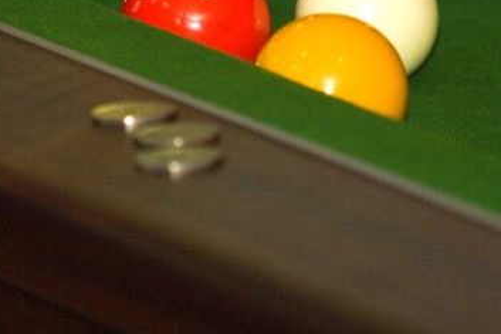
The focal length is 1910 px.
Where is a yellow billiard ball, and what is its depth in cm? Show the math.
Position in the image: (339, 61)
Opposite edges: (273, 36), (408, 88)
Apparent size = √((408 − 273)² + (88 − 36)²) = 145 px
Physical size ≈ 4.8 cm
Distance = focal length × physical size ÷ apparent size = 1910 × 4.8 ÷ 145 = 63.2 cm
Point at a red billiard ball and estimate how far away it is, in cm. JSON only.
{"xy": [202, 2], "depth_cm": 70.2}
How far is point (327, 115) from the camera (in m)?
0.555
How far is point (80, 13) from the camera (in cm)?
62.5
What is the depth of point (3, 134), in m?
0.546
